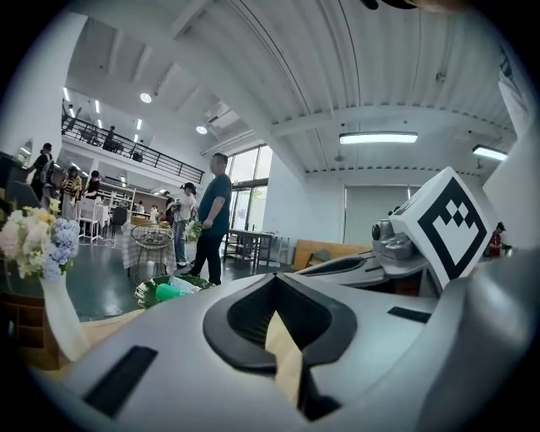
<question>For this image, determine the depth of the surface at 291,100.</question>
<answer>Its depth is about 1424mm.</answer>
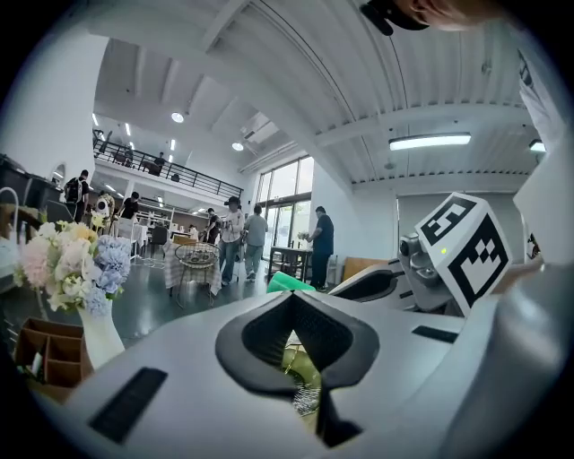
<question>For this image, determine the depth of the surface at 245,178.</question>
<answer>Its depth is about 6457mm.</answer>
